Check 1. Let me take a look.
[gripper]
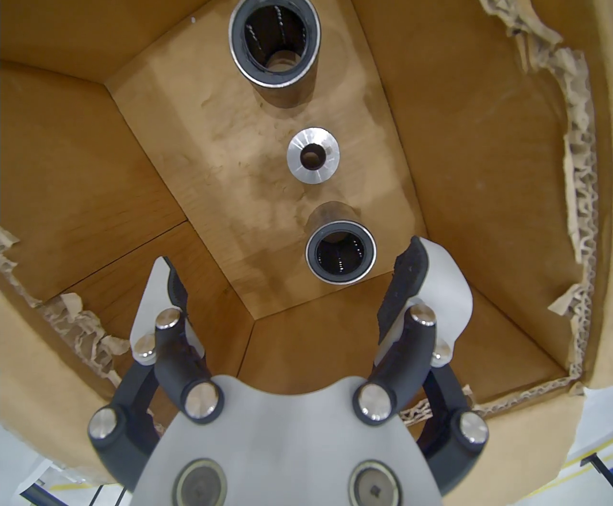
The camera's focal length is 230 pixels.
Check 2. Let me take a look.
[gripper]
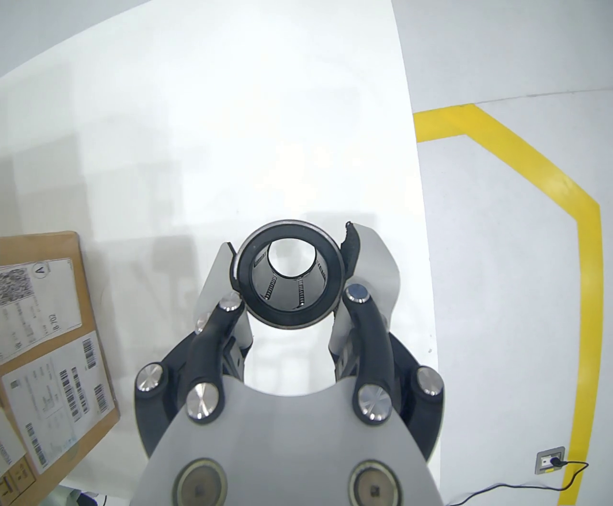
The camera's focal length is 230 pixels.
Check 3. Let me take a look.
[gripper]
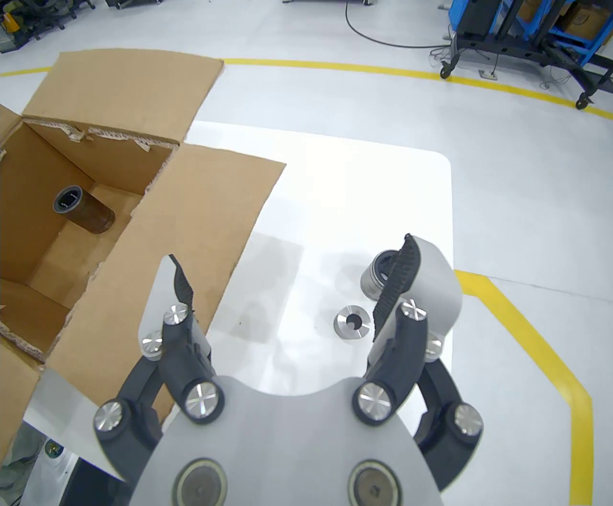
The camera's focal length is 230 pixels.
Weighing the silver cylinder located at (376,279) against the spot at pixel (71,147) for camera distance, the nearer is the silver cylinder located at (376,279).
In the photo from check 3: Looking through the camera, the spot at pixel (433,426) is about 6 centimeters away.
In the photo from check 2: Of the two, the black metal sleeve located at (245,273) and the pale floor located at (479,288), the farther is the pale floor.
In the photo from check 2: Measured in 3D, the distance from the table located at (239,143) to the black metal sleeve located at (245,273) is 15 centimeters.
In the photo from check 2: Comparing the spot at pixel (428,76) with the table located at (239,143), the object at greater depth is the spot at pixel (428,76).
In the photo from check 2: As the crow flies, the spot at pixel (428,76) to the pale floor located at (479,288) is 74 centimeters.
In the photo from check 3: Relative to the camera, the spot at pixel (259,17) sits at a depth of 212 centimeters.
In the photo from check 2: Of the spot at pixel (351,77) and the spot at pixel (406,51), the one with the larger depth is the spot at pixel (406,51).
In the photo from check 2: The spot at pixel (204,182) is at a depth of 22 centimeters.
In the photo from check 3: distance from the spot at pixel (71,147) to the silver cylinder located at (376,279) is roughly 48 centimeters
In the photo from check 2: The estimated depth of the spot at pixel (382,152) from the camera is 19 centimeters.
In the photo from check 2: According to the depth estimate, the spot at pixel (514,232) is 73 centimeters from the camera.
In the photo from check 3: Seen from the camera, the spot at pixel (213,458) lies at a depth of 4 centimeters.
